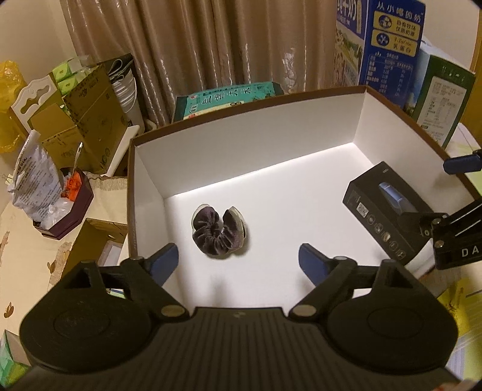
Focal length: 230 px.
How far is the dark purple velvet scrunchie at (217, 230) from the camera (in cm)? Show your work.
Actual size ~ 6.0 cm
Edge pixels: (192, 229), (246, 234)
Size in the image = sqrt((246 - 192)**2 + (234 - 229)**2) = 54 px
Depth = focal length * actual size / size in the image = 230 * 6.0 / 54 = 25.6 cm
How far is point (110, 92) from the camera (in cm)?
89.0
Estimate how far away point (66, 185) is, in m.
0.680
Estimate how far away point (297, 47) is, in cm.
100.3
